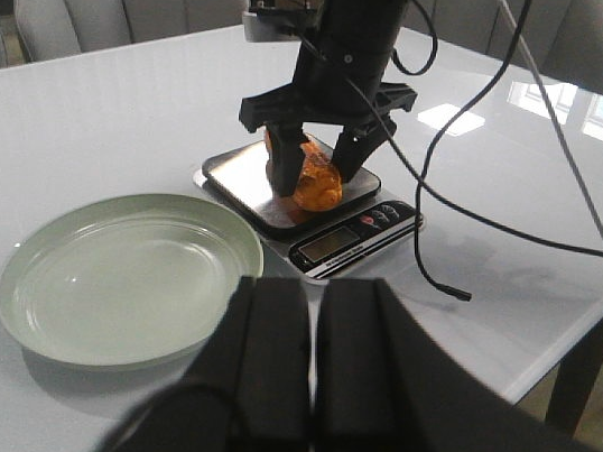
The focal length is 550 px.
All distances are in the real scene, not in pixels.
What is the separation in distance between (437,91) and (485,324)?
46.8 cm

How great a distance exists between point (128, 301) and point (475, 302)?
0.282m

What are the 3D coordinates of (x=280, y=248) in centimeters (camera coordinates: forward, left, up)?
(47.0, 1.8, -1.9)

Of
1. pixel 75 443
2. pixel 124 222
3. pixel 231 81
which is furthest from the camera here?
pixel 231 81

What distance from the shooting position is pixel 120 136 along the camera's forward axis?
0.668m

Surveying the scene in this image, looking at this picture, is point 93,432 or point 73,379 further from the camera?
point 73,379

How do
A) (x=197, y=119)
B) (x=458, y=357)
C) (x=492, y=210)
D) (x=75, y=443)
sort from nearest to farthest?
(x=75, y=443)
(x=458, y=357)
(x=492, y=210)
(x=197, y=119)

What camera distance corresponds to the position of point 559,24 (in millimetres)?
1036

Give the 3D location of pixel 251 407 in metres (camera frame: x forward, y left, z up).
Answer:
(0.076, 0.007, -0.024)

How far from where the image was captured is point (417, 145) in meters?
0.679

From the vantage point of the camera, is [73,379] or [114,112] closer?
[73,379]

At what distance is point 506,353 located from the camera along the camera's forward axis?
1.389 ft

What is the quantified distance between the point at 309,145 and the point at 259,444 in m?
0.435

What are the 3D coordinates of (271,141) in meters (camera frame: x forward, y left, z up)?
(0.442, 0.024, 0.068)

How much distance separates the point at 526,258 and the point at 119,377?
1.194 ft

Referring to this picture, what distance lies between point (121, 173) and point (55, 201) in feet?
0.244

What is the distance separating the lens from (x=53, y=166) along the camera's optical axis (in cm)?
60.8

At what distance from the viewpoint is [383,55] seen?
0.391 m

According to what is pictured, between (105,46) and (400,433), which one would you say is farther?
(105,46)

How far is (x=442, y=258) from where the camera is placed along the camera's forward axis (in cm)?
50.8

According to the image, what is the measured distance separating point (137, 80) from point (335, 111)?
1.601 feet

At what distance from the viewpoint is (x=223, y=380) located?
0.255 ft

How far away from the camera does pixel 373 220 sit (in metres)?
0.508
